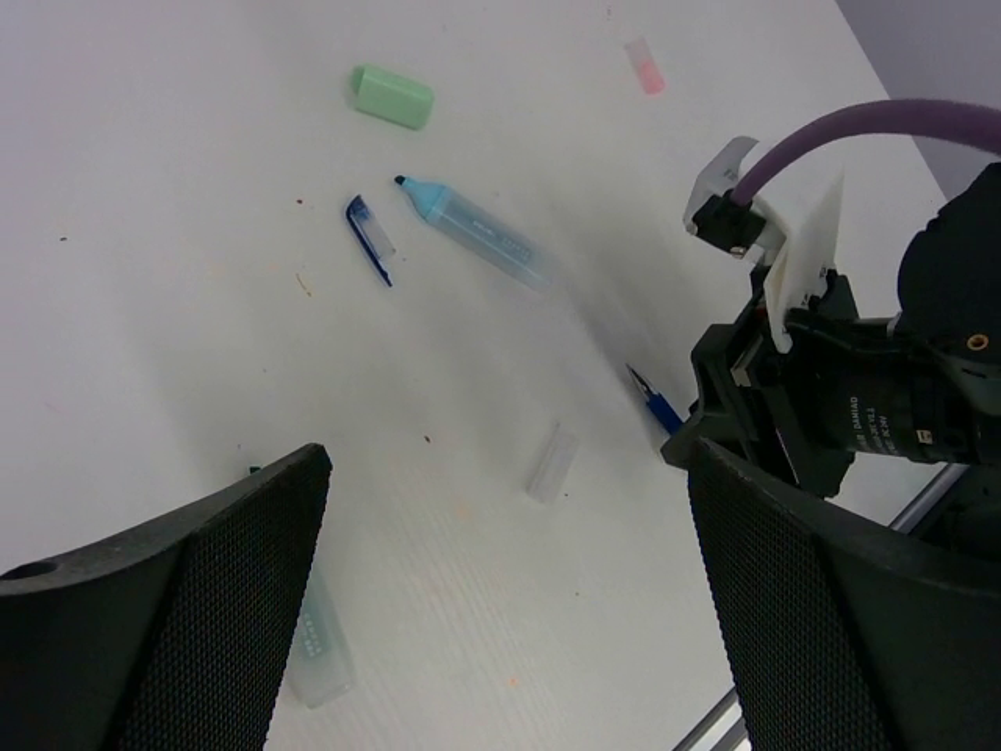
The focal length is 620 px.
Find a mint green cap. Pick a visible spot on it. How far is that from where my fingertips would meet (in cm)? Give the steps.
Where the fingertips would meet: pixel (502, 454), depth ≈ 14.9 cm
Mint green cap: pixel (387, 94), depth ≈ 32.9 cm
Ahead = object depth - fingertip depth = 32.9 - 14.9 = 18.0 cm
Right of the fingertips ≈ -6.4 cm
Down from the fingertips ≈ -17.1 cm
Total distance = √(ahead² + right² + down²) = √(18.0² + (-6.4)² + (-17.1)²) = 25.6 cm
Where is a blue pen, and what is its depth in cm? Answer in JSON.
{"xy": [659, 406], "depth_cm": 36.5}
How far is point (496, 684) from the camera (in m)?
0.292
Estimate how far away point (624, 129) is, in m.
0.419
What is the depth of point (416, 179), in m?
0.342
